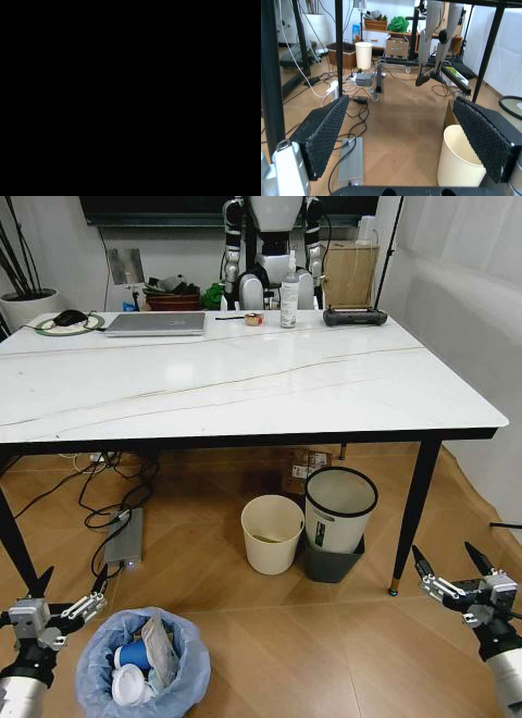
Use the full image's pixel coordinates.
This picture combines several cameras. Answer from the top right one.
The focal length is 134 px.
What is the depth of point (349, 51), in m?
1.881
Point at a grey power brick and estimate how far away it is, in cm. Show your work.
Position in the image: (351, 163)
Opposite edges: (340, 162), (363, 162)
Apparent size = 363 - 340 = 23 px
Real size ≈ 13.5 cm
Distance = focal length · real size / apparent size = 134 · 13.5 / 23 = 78.7 cm
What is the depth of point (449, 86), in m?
1.791
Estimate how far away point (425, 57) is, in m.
1.817
